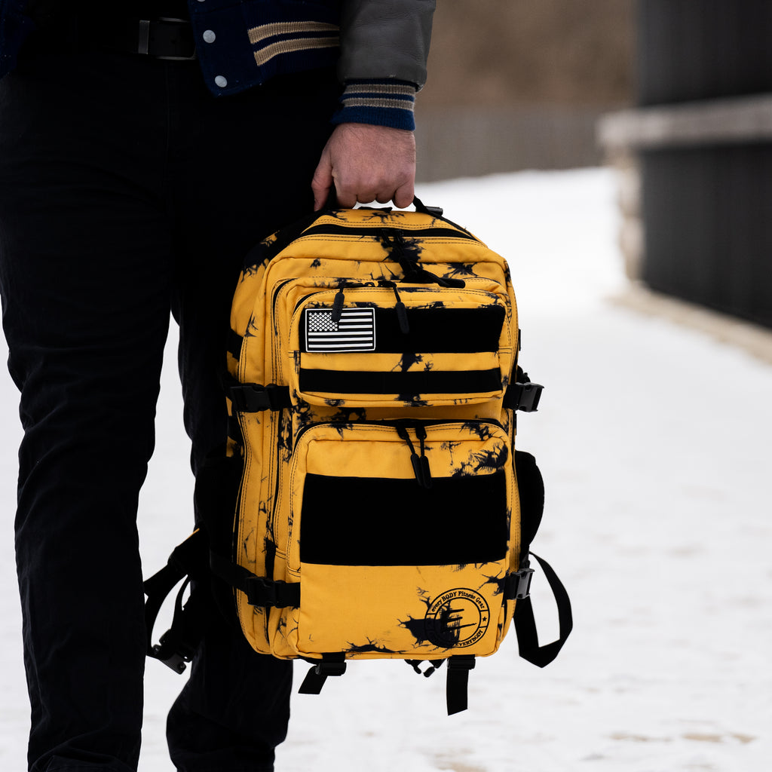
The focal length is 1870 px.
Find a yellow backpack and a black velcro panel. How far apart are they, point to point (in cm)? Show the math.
Yellow backpack: pixel (378, 451), depth ~ 191.5 cm
Black velcro panel: pixel (404, 520), depth ~ 191.7 cm
Offset in the image plane ~ 7.6 cm
Depth offset = 191.7 - 191.5 = 0.2 cm
Total distance = sqrt(offset in the image plane**2 + depth offset**2) = sqrt(7.6**2 + 0.2**2) = 7.6 cm
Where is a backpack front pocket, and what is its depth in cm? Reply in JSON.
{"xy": [400, 537], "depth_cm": 191.6}
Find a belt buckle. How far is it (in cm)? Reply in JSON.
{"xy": [147, 38], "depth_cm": 186.2}
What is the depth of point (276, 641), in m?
1.942
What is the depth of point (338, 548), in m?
1.910
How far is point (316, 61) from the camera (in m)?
1.945
